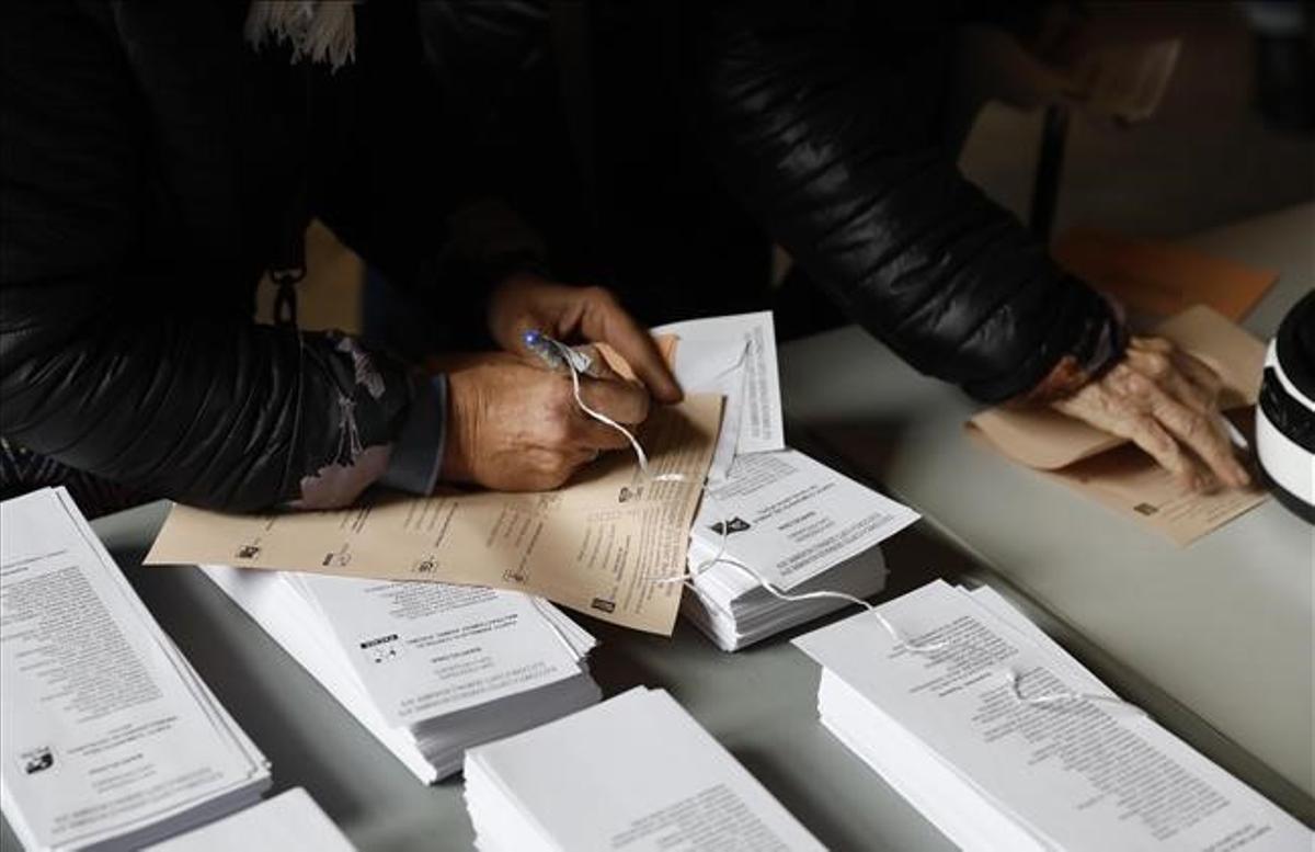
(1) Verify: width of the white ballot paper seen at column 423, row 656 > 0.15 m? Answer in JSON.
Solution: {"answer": false}
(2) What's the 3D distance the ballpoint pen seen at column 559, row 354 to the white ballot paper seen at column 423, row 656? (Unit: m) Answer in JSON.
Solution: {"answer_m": 0.24}
